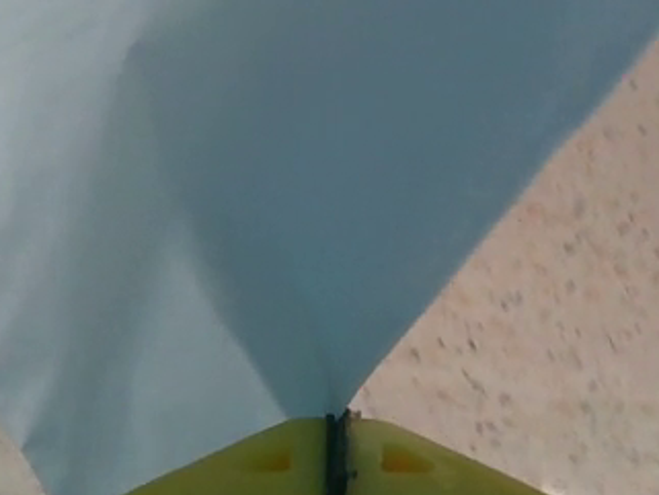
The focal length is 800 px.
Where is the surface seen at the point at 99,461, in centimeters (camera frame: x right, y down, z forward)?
(-7.3, 6.7, 25.8)

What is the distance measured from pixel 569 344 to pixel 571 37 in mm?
89

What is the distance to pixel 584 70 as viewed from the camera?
0.220 metres

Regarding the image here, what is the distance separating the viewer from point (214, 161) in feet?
0.745

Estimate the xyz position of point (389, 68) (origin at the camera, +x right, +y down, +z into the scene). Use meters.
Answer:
(0.017, -0.050, 0.219)

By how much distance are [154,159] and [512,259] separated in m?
0.107

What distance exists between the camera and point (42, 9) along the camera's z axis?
0.715 ft

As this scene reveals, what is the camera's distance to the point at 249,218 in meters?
0.232

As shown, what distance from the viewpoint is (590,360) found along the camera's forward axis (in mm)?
240

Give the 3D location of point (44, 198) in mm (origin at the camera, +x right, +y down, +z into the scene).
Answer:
(-84, -15, 235)

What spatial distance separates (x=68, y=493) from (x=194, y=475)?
0.206 meters

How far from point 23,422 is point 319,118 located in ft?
0.446

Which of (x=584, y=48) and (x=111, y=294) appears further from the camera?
(x=111, y=294)

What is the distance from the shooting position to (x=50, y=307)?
0.246 metres

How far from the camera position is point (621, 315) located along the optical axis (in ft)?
0.774

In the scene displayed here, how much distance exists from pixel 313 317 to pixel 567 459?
88mm

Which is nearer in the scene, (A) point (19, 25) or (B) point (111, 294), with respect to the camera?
(A) point (19, 25)

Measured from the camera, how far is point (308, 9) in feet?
0.700

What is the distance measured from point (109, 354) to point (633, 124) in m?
0.169

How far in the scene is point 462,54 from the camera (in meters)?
0.218

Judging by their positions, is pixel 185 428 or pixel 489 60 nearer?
pixel 489 60
